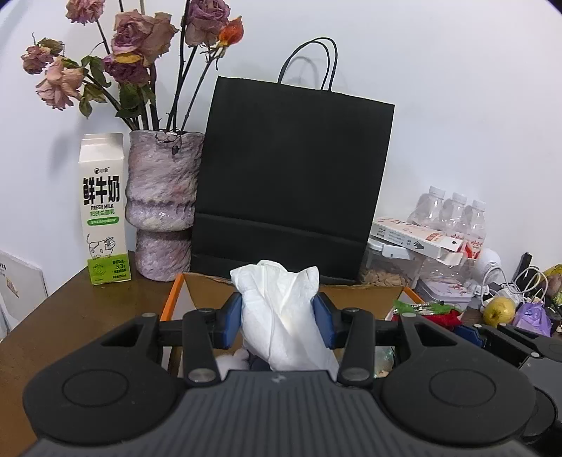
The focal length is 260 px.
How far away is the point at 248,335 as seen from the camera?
128 mm

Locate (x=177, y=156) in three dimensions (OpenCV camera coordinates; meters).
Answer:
(-0.143, -0.108, 0.335)

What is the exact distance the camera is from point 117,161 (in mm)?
312

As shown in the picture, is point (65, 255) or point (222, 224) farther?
point (65, 255)

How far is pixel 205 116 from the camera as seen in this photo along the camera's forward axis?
0.420m

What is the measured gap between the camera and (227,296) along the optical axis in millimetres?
329

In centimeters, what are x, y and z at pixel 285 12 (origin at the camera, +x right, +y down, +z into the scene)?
(1.1, -40.6, 35.1)

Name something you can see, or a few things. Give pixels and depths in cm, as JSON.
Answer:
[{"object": "crumpled white tissue", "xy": [281, 316], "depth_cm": 13.5}, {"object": "black paper bag", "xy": [291, 175], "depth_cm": 34.8}, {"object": "milk carton", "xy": [103, 211], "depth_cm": 32.1}]

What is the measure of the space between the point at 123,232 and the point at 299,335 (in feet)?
1.112

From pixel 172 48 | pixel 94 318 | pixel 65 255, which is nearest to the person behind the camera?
pixel 94 318

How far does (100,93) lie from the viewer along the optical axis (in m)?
0.272

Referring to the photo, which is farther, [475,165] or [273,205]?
[475,165]

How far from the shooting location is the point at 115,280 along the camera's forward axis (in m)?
0.363

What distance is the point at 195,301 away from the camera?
0.324 metres

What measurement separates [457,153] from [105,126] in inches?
28.58

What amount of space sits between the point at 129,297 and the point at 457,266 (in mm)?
607

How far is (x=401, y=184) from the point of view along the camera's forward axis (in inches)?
17.88

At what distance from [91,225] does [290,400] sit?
38.8 centimetres
